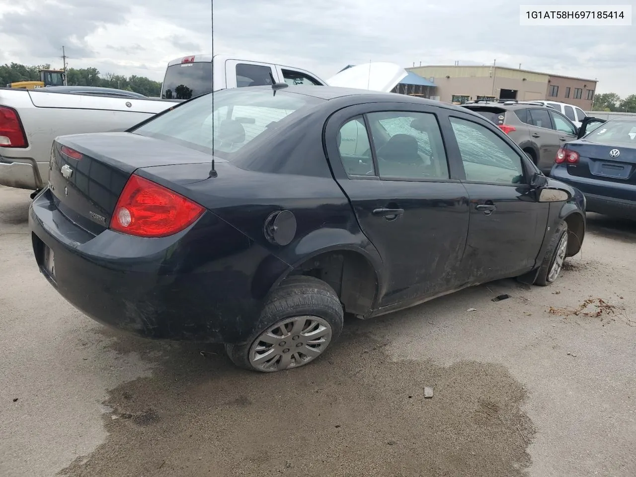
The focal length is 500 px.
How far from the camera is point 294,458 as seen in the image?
2193mm

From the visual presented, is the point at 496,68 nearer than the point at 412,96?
No

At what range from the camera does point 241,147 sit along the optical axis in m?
2.65

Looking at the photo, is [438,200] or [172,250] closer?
[172,250]

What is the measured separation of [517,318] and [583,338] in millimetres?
458

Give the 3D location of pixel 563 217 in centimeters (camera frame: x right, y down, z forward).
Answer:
(207, -18, 425)

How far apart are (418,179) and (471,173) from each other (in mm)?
538

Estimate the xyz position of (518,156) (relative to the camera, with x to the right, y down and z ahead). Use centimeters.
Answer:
(154, -63, 385)

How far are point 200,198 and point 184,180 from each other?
0.13 m

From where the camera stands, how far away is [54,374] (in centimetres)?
270

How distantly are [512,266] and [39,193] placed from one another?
3371 mm

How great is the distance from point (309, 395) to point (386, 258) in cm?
88

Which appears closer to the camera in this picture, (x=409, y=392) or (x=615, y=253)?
(x=409, y=392)

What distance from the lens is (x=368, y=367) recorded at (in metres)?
2.97

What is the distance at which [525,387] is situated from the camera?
112 inches

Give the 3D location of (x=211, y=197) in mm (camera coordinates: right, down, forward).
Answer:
(-471, -182, 2234)

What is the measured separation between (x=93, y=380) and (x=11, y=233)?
322cm

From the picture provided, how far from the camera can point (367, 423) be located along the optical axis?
2451mm

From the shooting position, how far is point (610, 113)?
3253 centimetres

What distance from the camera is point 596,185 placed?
6.27 metres

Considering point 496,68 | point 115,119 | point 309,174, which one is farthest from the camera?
point 496,68

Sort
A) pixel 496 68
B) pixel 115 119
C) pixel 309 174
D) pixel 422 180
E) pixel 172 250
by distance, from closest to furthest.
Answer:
pixel 172 250, pixel 309 174, pixel 422 180, pixel 115 119, pixel 496 68

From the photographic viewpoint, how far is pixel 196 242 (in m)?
2.19
